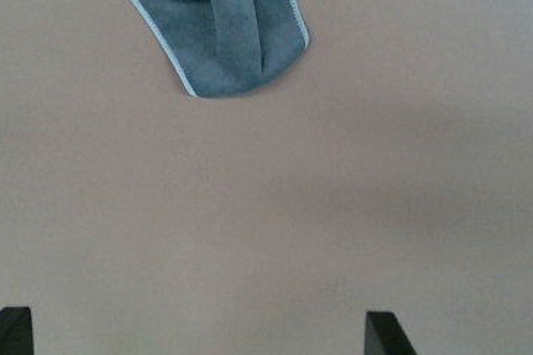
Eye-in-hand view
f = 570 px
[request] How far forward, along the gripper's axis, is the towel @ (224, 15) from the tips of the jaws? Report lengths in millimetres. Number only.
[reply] 410
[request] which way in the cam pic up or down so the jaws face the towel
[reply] up
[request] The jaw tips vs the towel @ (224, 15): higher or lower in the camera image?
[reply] lower
